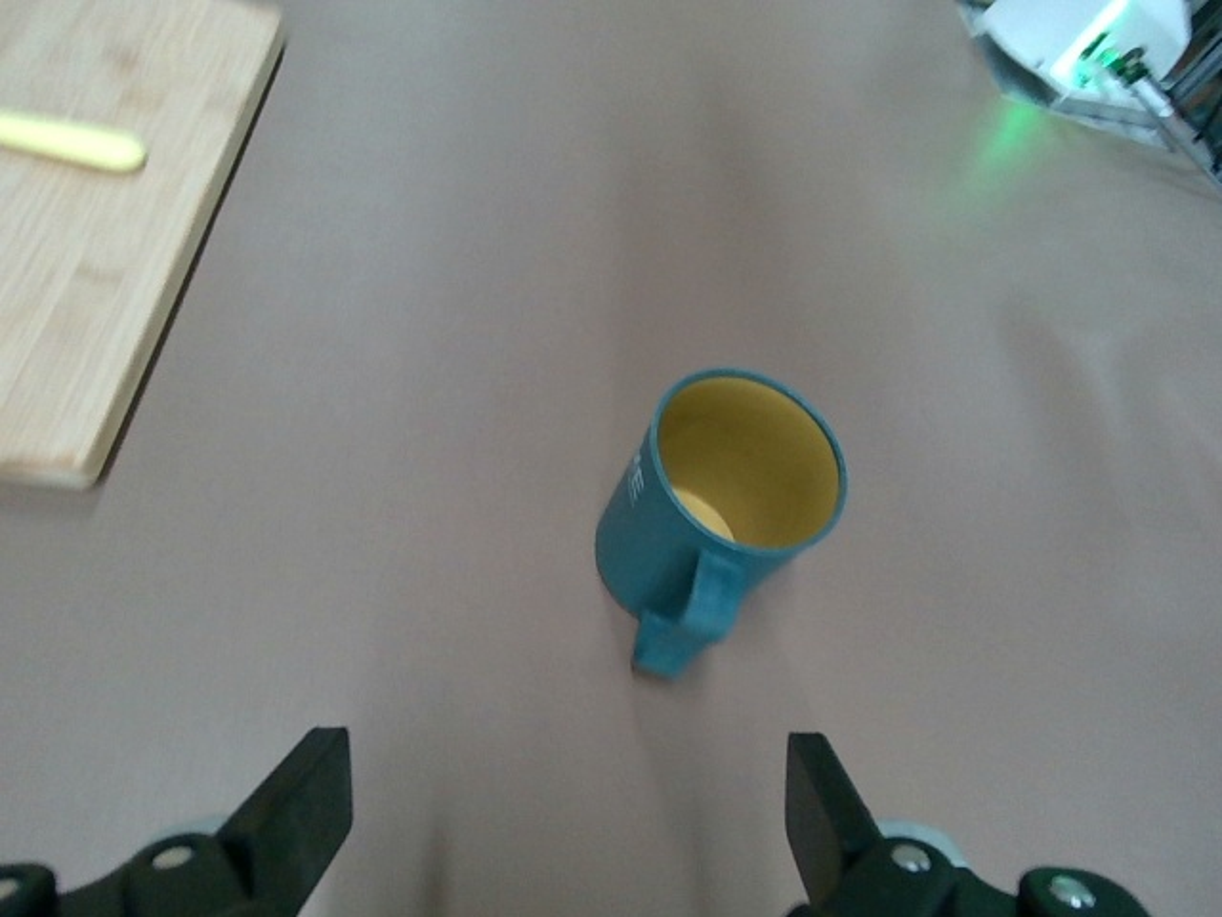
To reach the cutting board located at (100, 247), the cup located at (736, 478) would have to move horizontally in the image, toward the left.
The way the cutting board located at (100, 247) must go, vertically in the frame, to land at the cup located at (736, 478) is down.
